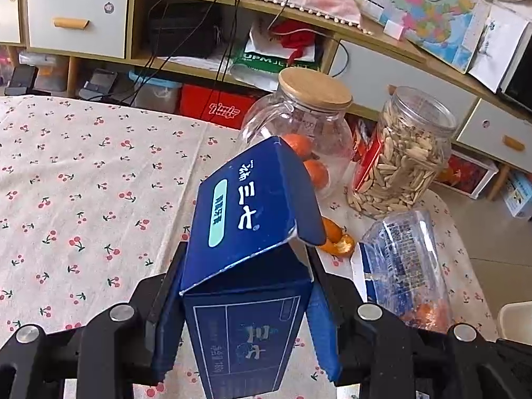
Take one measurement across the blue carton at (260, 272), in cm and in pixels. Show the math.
Actual span ~ 3.8 cm
Endpoints: (185, 258), (311, 283)
Span in the image = sqrt((311 - 185)**2 + (283 - 258)**2) = 128 px
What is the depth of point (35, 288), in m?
0.23
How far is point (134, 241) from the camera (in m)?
0.29
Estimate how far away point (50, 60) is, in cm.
87.8
